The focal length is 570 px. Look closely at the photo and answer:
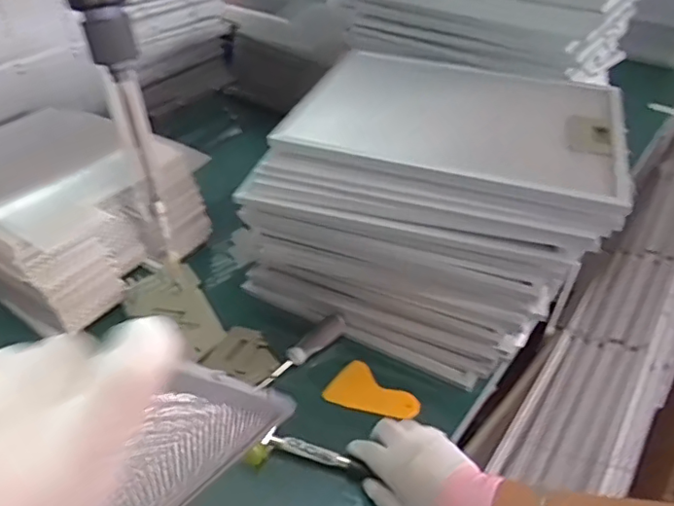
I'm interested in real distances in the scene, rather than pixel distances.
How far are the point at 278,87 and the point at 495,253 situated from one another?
80.1 cm

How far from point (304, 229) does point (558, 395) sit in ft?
2.110

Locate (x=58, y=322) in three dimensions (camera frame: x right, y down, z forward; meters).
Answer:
(-0.351, 0.088, 0.706)

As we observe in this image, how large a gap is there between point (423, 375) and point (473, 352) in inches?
3.00

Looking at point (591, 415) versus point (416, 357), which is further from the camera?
point (591, 415)

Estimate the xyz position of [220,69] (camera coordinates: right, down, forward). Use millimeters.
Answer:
(-269, -422, 1316)

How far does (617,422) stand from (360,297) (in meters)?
0.606

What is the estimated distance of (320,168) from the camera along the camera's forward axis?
58.4 cm

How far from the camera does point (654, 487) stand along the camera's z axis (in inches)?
43.14

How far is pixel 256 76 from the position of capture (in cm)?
126.3

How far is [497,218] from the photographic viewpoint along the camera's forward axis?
555 mm

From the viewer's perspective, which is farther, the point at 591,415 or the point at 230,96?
the point at 230,96

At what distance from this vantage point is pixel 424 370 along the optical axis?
714mm

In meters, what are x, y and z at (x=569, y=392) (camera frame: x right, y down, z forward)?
(0.416, 0.250, 1.034)

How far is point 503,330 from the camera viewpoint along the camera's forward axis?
645 millimetres

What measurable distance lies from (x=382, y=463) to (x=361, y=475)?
1.45 inches

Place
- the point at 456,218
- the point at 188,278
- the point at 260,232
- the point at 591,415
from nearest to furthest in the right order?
the point at 456,218, the point at 260,232, the point at 188,278, the point at 591,415

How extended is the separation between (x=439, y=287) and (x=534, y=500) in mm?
236

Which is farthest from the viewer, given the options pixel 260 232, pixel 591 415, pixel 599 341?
pixel 591 415

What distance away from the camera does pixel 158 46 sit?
120.6 centimetres

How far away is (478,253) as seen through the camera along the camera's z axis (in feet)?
1.907

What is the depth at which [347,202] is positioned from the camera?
1.947 ft

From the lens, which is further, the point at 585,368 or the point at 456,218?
the point at 585,368
